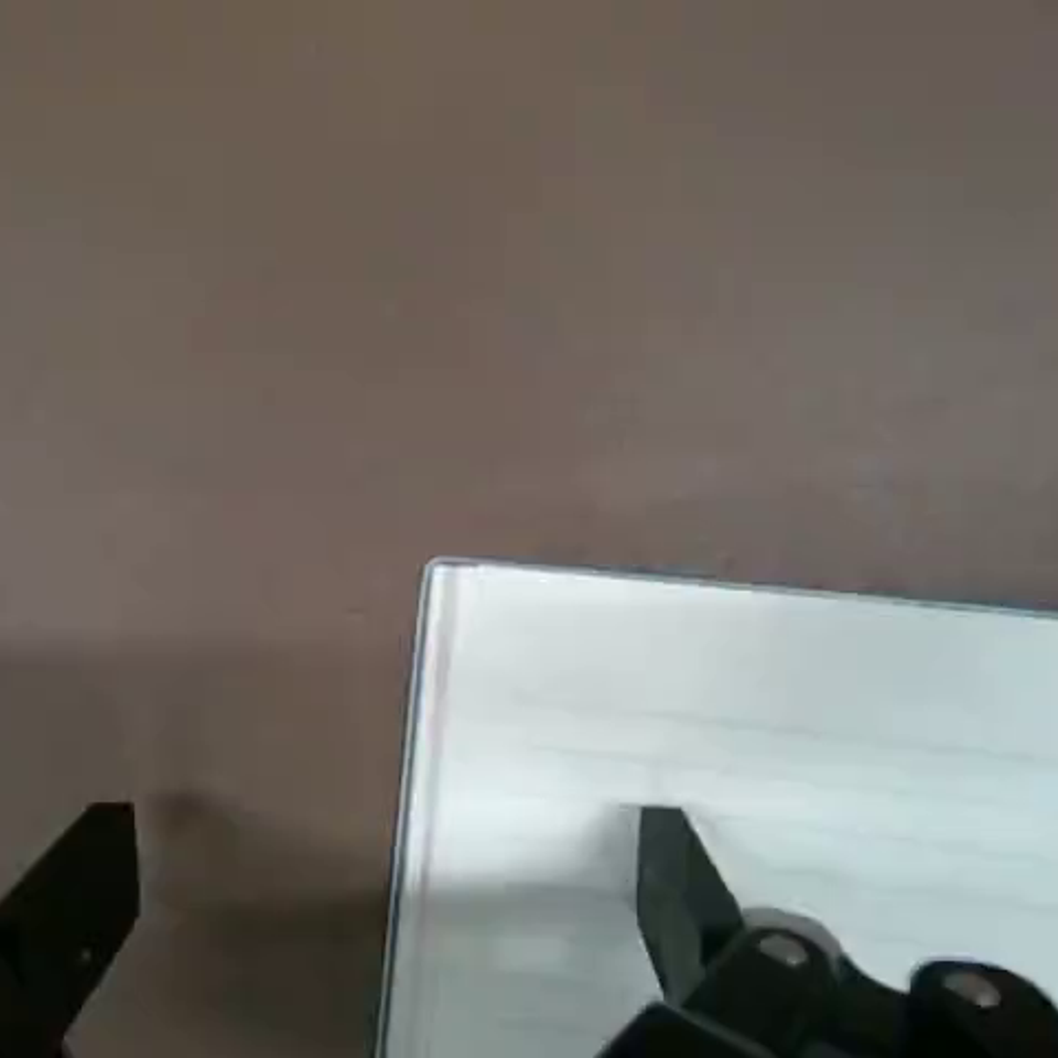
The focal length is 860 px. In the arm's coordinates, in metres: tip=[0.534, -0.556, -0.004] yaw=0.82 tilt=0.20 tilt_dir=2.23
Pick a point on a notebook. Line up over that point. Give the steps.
Notebook: at (902, 772)
Where the gripper would land: (392, 818)
Error right in the image ≈ 0.088 m
Error up in the image ≈ 0.010 m
Image right, in the arm's axes = (cos(yaw), sin(yaw)) = (cos(0.82), sin(0.82)) = (0.682, 0.731)
Image up, in the arm's axes = (-sin(yaw), cos(yaw)) = (-0.731, 0.682)
Move = error right · image right + error up · image up = 0.088 · (0.682, 0.731) + 0.010 · (-0.731, 0.682) = (0.053, 0.071) m
Target = tip + move = (0.534, -0.556) + (0.053, 0.071) = (0.587, -0.485) m
Distance to move = √(0.053² + 0.071²) = 0.089 m
Lined up before moving (within 0.02 m)? 0.089 ≥ 0.02, so no
